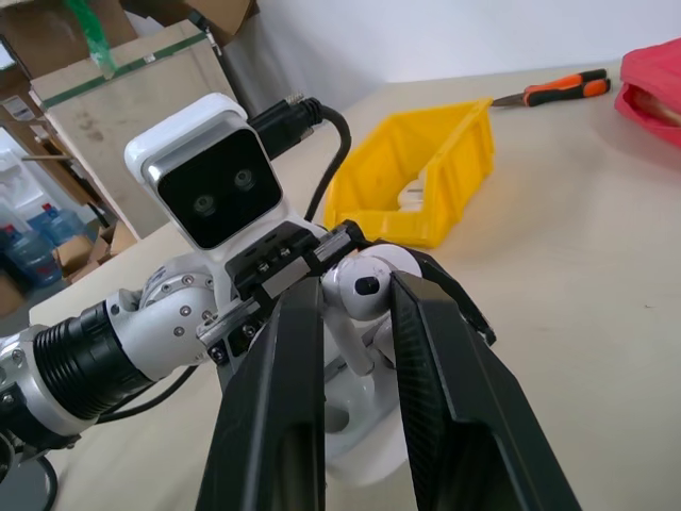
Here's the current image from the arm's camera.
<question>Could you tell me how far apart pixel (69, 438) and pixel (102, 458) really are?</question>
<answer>12.6 cm</answer>
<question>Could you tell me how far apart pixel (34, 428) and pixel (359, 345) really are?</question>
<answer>20.0 cm</answer>
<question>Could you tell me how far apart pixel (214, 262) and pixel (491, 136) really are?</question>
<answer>37.6 cm</answer>
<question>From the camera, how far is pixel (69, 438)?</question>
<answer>22.9 cm</answer>
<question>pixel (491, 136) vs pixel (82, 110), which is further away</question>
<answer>Pixel (82, 110)</answer>
